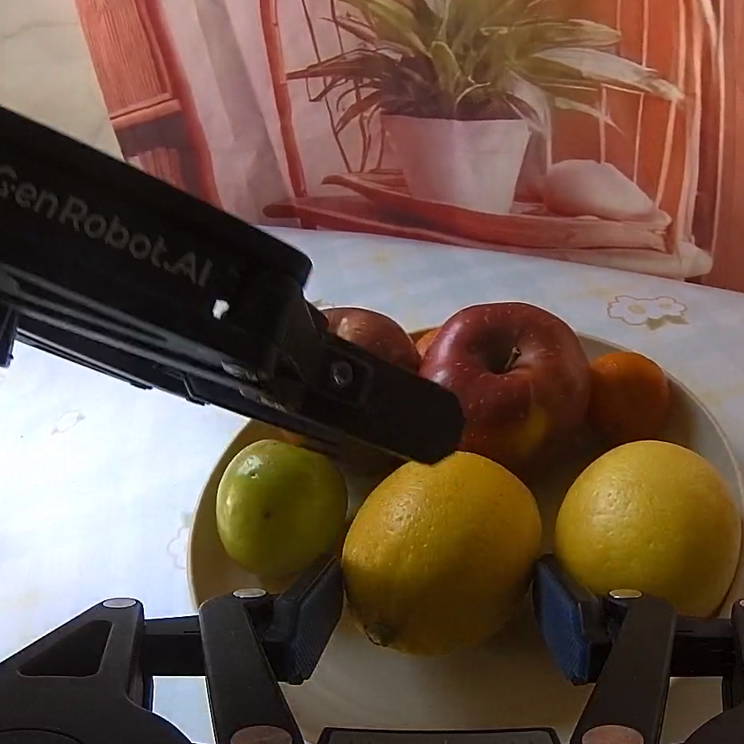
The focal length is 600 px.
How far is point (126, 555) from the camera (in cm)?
23.0
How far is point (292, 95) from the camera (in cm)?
50.4
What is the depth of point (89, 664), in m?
0.070
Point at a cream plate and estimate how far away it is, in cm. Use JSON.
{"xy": [503, 684], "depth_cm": 16.6}
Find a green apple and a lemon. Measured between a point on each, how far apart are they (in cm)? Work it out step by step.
Green apple: pixel (281, 496), depth ≈ 18.6 cm
Lemon: pixel (441, 547), depth ≈ 12.4 cm
Offset in the image plane ≈ 5.1 cm
Depth offset = 18.6 − 12.4 = 6.2 cm
Total distance = √(offset in the image plane² + depth offset²) = √(5.1² + 6.2²) = 8.0 cm
